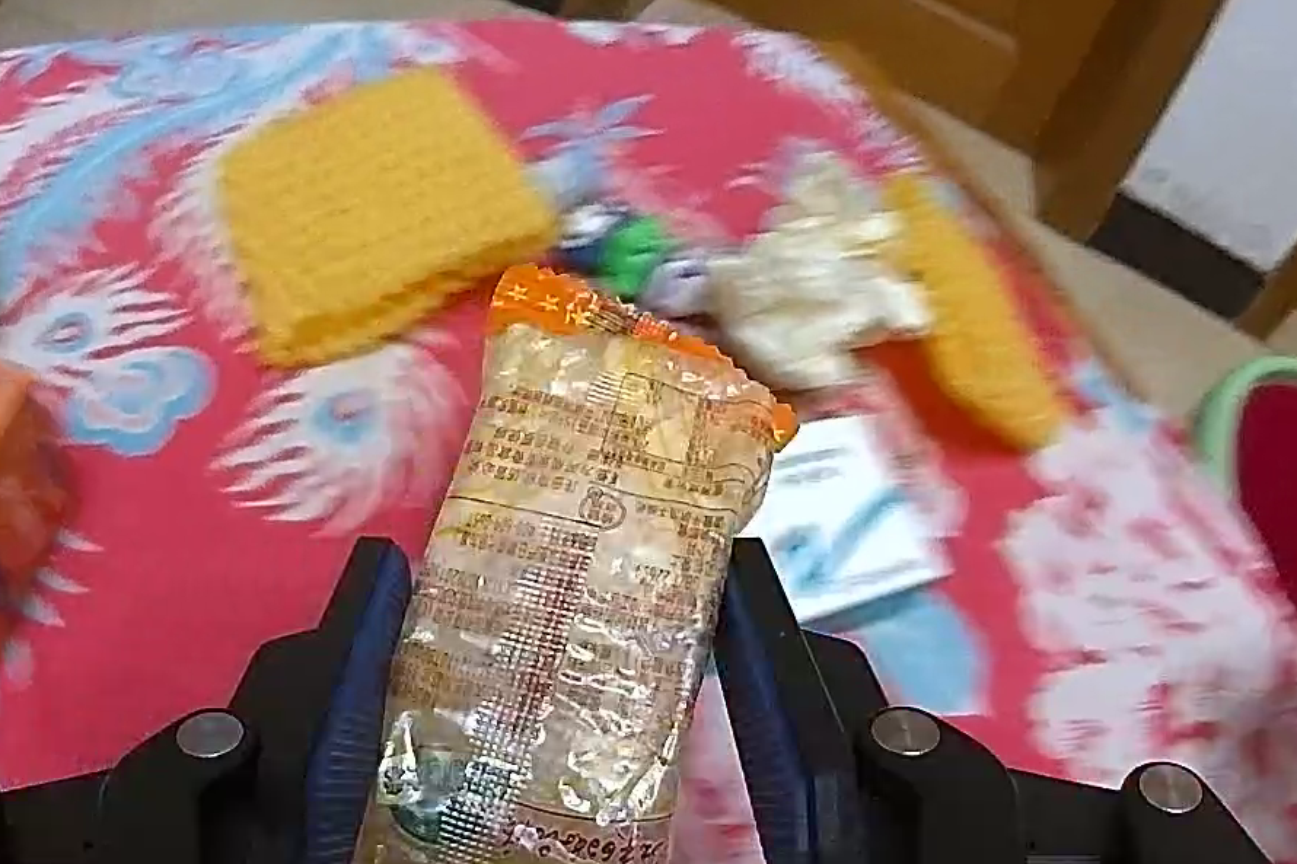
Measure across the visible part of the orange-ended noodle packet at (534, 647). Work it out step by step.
True size ≈ 3.6 cm
Endpoints: (408, 620), (696, 682)
Size in pixels = √((696 − 408)² + (682 − 620)²) = 295 px
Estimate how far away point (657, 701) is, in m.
0.099
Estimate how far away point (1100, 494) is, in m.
0.245
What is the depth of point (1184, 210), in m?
1.242
